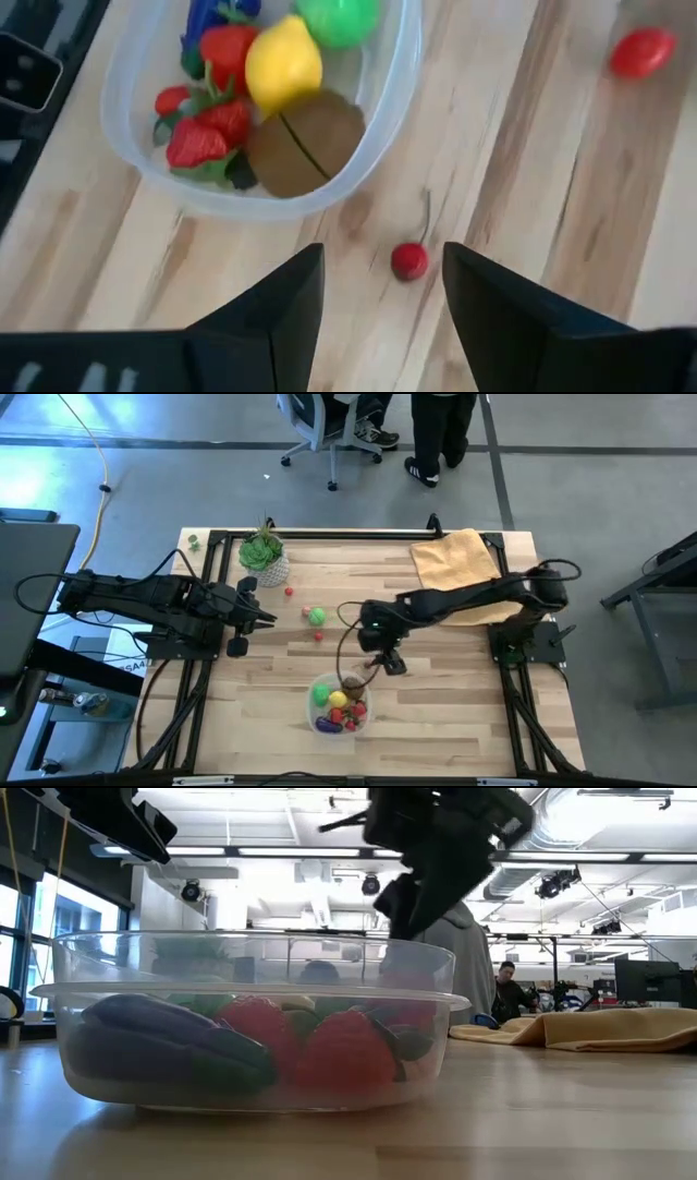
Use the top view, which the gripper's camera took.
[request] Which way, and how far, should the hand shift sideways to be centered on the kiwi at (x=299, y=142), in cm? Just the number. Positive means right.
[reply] -3.8
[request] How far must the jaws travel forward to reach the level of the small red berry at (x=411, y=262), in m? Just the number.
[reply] 0.068
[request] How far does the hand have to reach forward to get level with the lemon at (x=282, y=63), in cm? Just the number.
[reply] 10.7
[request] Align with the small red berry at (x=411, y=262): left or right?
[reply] right
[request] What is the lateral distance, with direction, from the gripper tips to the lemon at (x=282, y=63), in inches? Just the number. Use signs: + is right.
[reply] -2.0
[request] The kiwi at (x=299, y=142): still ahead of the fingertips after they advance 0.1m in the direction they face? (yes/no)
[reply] no
